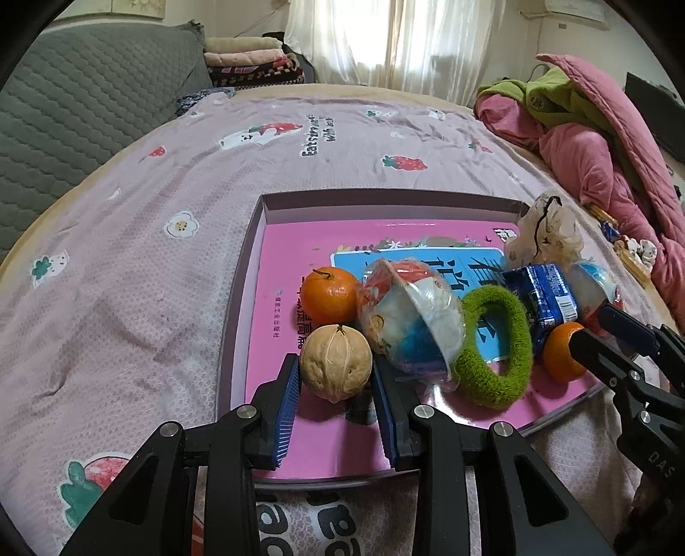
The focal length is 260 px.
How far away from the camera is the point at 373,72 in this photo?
6.081 ft

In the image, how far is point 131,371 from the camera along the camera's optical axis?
132 mm

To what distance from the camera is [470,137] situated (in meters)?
0.504

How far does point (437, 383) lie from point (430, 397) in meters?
0.016

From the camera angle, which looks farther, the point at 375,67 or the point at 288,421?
the point at 375,67

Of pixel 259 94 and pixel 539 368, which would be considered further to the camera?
pixel 259 94

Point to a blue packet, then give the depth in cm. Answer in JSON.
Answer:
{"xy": [541, 295], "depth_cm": 14.2}

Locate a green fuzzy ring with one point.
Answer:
[496,347]

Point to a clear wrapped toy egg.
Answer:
(412, 317)

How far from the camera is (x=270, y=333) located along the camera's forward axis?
15.6 cm

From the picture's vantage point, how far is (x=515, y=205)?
0.825 ft

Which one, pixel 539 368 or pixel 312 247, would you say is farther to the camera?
pixel 312 247

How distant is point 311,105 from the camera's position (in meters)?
0.582

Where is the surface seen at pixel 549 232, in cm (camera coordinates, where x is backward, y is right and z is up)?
(-15.2, 16.3, 4.7)

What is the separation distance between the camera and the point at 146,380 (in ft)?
0.431

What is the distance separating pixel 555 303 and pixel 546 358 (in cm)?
4.1

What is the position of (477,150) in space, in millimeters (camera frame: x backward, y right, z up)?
(-443, 294, 301)

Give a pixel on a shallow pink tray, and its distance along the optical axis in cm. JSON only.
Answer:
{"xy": [261, 265], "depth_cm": 19.8}

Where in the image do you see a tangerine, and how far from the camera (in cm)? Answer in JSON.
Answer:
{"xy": [330, 294], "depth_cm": 14.5}

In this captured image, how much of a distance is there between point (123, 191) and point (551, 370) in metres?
0.528

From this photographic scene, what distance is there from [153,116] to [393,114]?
2.840ft

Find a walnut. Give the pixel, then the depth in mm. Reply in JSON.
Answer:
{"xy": [335, 362], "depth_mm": 102}

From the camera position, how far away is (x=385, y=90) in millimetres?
1087
